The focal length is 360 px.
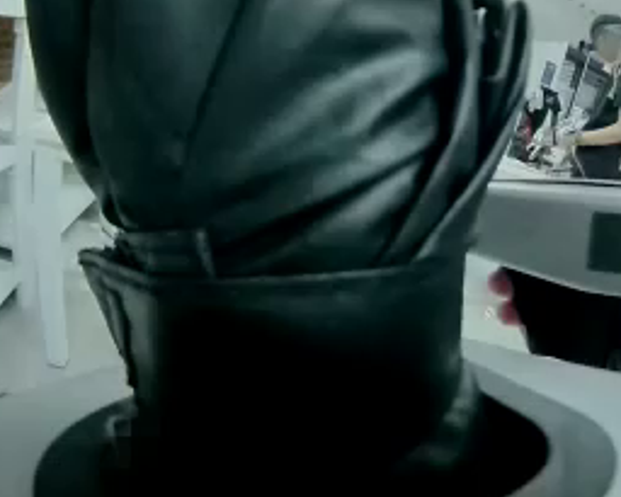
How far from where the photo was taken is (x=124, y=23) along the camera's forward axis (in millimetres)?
51

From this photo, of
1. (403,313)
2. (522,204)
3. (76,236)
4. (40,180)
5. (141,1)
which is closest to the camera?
(141,1)

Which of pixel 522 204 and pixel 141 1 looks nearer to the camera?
pixel 141 1

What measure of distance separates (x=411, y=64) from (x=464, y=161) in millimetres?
22

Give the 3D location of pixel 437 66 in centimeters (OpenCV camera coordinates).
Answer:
(2.6, -3.6, 6.4)

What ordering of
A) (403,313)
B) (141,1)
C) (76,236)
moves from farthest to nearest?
(76,236), (403,313), (141,1)

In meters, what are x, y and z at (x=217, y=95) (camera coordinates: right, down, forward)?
(-0.016, -0.026, 0.058)

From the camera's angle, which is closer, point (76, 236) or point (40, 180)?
point (40, 180)

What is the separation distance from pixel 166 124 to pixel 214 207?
0.02 meters

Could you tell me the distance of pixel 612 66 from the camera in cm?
140.5

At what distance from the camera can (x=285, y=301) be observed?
6.5cm

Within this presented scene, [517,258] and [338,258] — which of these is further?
[517,258]

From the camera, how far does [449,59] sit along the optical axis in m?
0.06

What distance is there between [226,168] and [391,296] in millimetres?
38

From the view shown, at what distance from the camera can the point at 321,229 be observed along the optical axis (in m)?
0.07

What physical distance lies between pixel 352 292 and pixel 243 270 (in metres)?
0.02

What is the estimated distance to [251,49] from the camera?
0.181ft

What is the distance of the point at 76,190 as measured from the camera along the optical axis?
1646 mm

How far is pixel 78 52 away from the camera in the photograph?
5.8 cm

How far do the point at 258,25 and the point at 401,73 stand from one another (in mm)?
28

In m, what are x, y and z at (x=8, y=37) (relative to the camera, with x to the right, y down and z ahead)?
(-1.561, -0.979, 1.340)

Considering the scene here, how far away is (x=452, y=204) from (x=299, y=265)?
3.2 cm

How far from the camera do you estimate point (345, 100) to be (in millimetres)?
61
